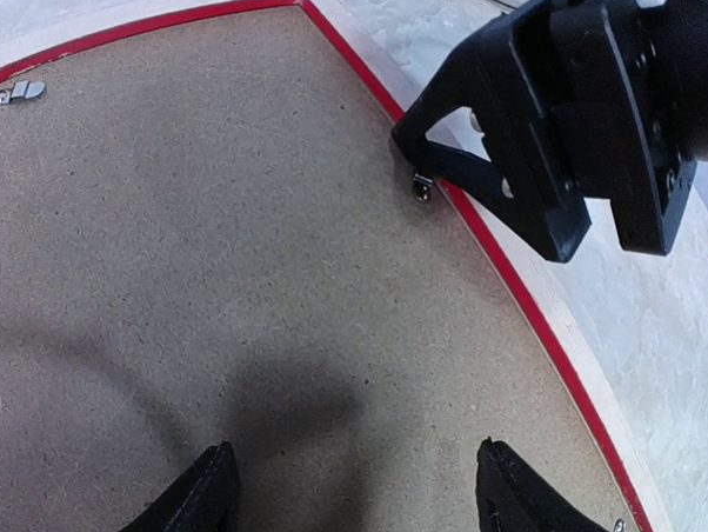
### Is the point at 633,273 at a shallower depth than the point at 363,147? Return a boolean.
False

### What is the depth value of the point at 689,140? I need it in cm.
Roughly 7.1 cm.

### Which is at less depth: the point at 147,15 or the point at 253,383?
The point at 253,383.

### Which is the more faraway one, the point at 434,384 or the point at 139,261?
The point at 434,384.

